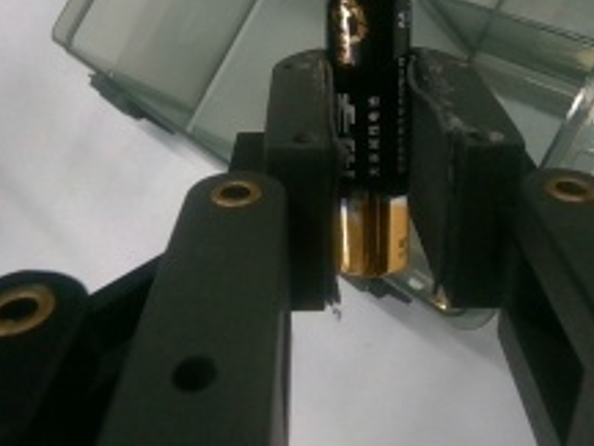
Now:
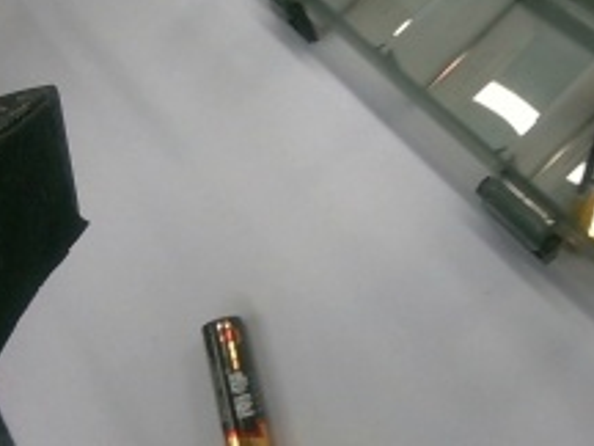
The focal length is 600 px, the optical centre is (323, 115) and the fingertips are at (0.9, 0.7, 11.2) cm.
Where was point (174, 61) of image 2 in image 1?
[75, 184]
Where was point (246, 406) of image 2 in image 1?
out of view
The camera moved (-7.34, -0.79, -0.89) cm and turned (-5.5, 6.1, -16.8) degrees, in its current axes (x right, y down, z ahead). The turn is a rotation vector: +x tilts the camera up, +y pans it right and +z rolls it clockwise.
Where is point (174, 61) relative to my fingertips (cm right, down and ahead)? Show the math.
Same point in image 1: (75, 184)
Lens distortion: small
With the camera's turn undone = (75, 184) rotated by (5.5, -6.1, 16.8) degrees = (-4, 41)
Shift in x = -4 - 174 = -178 px
Pixels from centre = -4 - 323 = -327 px
Depth = (focal length · move right - pixels from centre · move ahead) / shift = (600 · (-7.34) - (-327) · (-0.89)) / (-178) = (-4404 - 291.03) / (-178) = -4695.03 / (-178) = 26.4 cm
Right of the camera = (x - centre x) · depth / focal length = (174 - 323) · 26.4 / 600 = -6.6 cm
Down from the camera = (y - centre y) · depth / focal length = (61 - 115) · 26.4 / 600 = -2.4 cm
From the fingertips = (right, down, depth) - fingertips = (-6.6, -2.4, 26.4) - (0.9, 0.7, 11.2) = (-7.5, -3.1, 15.2) cm
Between the fingers? no
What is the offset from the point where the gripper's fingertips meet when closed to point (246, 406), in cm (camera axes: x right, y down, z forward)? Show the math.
Same point in image 1: out of view, so can't triangulate
Depth ≈ 18.9 cm
Right of the camera = (x - centre x) · depth / focal length = (246 - 323) · 18.9 / 600 = -2.4 cm
Down from the camera = (y - centre y) · depth / focal length = (406 - 115) · 18.9 / 600 = 9.2 cm
From the fingertips = (right, down, depth) - fingertips = (-2.4, 9.2, 18.9) - (0.9, 0.7, 11.2) = (-3.3, 8.5, 7.7) cm
Between the fingers? no
